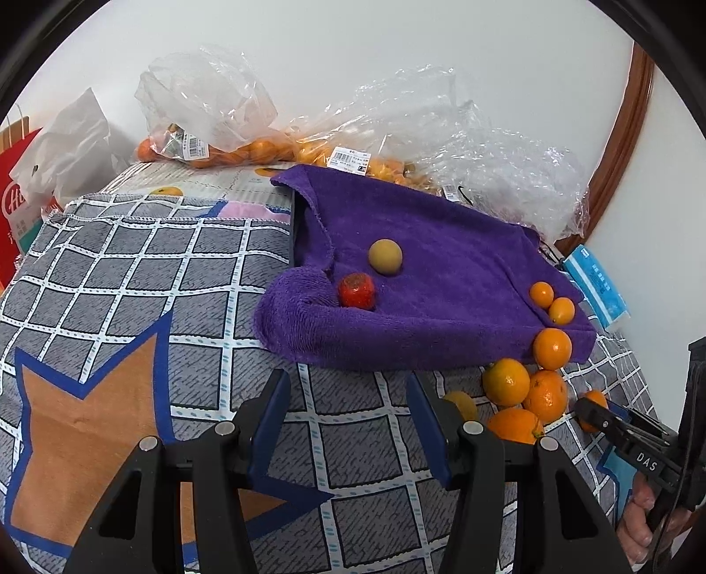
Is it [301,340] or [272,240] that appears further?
[272,240]

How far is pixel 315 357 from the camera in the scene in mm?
138

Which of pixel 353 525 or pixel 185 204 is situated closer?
pixel 353 525

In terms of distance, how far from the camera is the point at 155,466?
0.168ft

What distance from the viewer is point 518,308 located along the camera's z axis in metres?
0.246

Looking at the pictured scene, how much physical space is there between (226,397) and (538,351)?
19.9cm

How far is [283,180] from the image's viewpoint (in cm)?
22.2

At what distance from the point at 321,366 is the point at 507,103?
0.564 m

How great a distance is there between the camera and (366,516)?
0.302ft

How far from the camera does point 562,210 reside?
0.416 m

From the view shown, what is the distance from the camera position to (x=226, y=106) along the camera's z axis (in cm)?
19.0

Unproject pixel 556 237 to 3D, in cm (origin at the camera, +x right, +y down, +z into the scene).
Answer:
(49.8, -16.8, 49.2)

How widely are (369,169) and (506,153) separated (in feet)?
0.703

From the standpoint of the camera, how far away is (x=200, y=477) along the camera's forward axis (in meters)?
0.052

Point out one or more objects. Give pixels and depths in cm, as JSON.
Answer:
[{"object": "checked cloth", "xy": [133, 274], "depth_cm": 14.4}]

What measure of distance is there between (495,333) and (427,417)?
3.85 inches

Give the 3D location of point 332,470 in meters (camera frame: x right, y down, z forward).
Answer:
(-0.007, 0.072, 0.105)

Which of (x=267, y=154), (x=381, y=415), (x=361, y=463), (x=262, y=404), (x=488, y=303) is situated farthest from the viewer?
(x=267, y=154)
